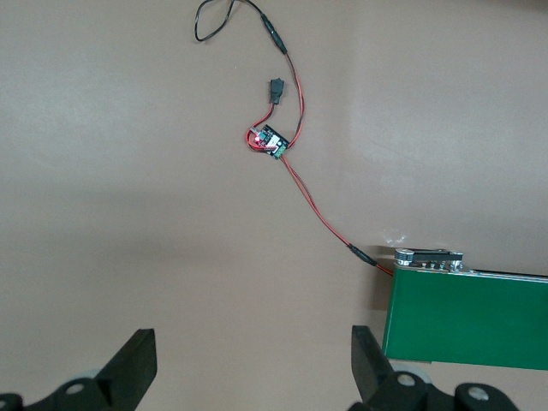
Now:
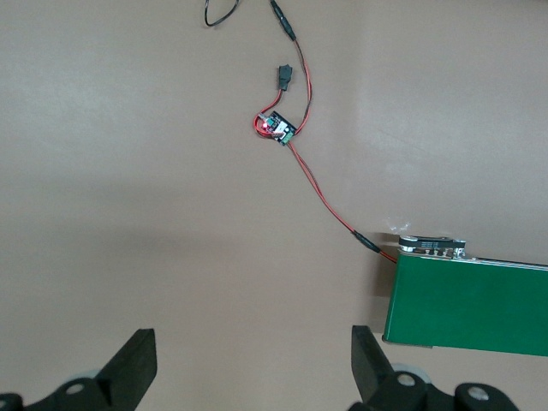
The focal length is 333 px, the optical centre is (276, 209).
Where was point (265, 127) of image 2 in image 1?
[257, 141]
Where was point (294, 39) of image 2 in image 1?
[285, 53]
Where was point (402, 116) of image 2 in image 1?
[395, 128]
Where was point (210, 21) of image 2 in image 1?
[200, 36]
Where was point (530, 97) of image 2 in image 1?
[524, 107]
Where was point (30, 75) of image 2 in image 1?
[20, 92]
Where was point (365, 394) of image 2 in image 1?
on the gripper
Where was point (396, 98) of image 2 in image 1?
[389, 110]
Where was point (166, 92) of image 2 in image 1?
[157, 107]
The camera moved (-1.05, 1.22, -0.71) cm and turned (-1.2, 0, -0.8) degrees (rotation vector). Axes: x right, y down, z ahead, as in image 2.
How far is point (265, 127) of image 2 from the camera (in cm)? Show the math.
Match in image 1: (257, 141)
Lens distortion: small
Without the rotation = (257, 141) rotated by (1.2, 0, 0.8) degrees = (258, 133)
Shift in x = 258 − 265 = -7 px, too small to triangulate
Estimated depth ≈ 54.0 cm
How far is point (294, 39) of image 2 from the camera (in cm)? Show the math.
Match in image 1: (285, 53)
Lens distortion: small
Without the rotation = (285, 53) rotated by (1.2, 0, 0.8) degrees = (287, 45)
Shift in x = 287 − 294 = -7 px, too small to triangulate
Estimated depth ≈ 52.5 cm
